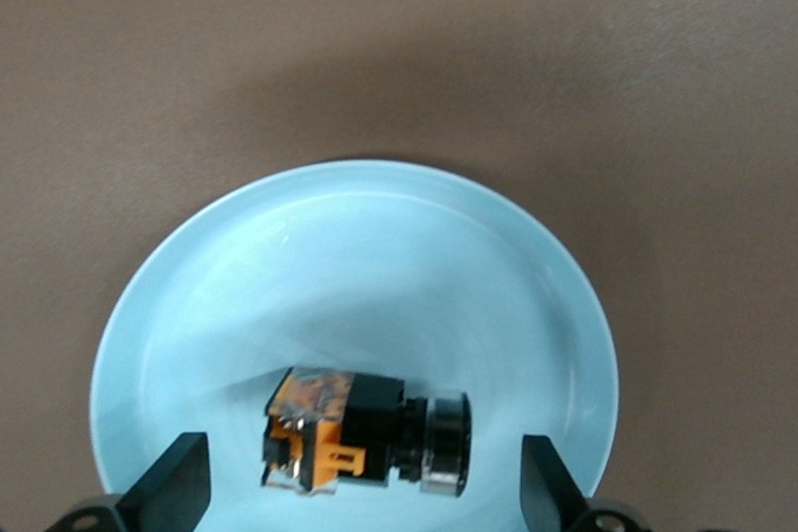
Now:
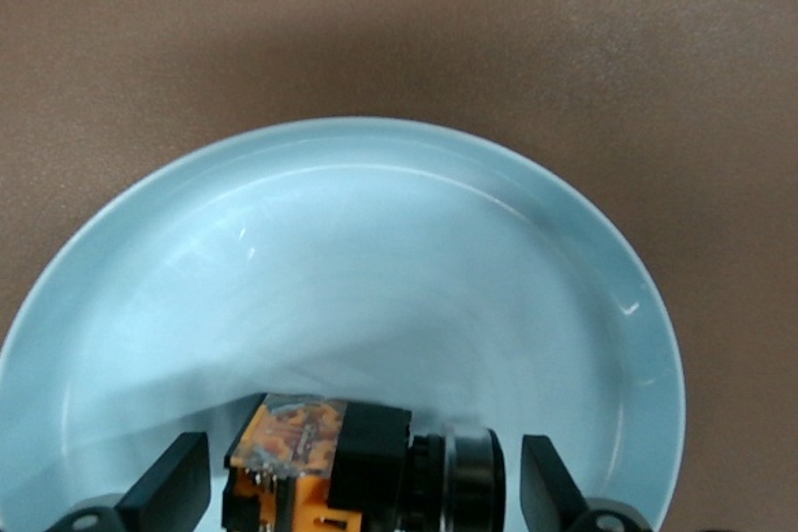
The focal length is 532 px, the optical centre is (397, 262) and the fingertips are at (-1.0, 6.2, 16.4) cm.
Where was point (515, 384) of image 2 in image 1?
[486, 360]
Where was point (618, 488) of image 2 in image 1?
[571, 443]
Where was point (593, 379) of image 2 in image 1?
[548, 358]
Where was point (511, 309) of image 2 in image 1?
[483, 302]
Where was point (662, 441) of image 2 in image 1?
[601, 405]
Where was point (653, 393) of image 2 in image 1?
[594, 368]
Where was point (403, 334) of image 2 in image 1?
[398, 321]
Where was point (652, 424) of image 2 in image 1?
[594, 394]
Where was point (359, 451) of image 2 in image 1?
[363, 406]
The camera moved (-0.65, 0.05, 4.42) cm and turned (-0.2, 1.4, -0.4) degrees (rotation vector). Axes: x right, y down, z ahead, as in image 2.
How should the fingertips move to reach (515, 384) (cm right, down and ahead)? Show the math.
In image 1: (486, 360)
Lens distortion: small
Without the rotation = (486, 360) rotated by (0.2, -1.4, 0.4) degrees = (472, 358)
Parallax in x = 472 - 515 = -43 px
Pixels from centre = 472 - 397 = 75 px
Depth = (focal length * move right - pixels from centre * move ahead) / parallax = (532 * (-0.65) - 75 * 4.42) / (-43) = (-345.8 - 331.5) / (-43) = -677.3 / (-43) = 15.8 cm
Right of the camera = (x - centre x) * depth / focal length = (515 - 397) * 15.8 / 532 = 3.5 cm
Down from the camera = (y - centre y) * depth / focal length = (384 - 262) * 15.8 / 532 = 3.6 cm
Offset = (right, down, depth) - fingertips = (3.5, 3.6, 15.8) - (-1.0, 6.2, 16.4) = (4.5, -2.6, -0.6) cm
Would closing now pinch that exact spot? no
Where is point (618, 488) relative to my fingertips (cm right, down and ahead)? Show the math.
In image 1: (571, 443)
Lens distortion: small
Without the rotation = (571, 443) rotated by (0.2, -1.4, 0.4) degrees = (555, 441)
Parallax in x = 555 - 618 = -63 px
Pixels from centre = 555 - 397 = 158 px
Depth = (focal length * move right - pixels from centre * move ahead) / parallax = (532 * (-0.65) - 158 * 4.42) / (-63) = (-345.8 - 698.36) / (-63) = -1044.16 / (-63) = 16.6 cm
Right of the camera = (x - centre x) * depth / focal length = (618 - 397) * 16.6 / 532 = 6.9 cm
Down from the camera = (y - centre y) * depth / focal length = (488 - 262) * 16.6 / 532 = 7.1 cm
Offset = (right, down, depth) - fingertips = (6.9, 7.1, 16.6) - (-1.0, 6.2, 16.4) = (7.9, 0.9, 0.2) cm
Would closing now pinch that exact spot? no
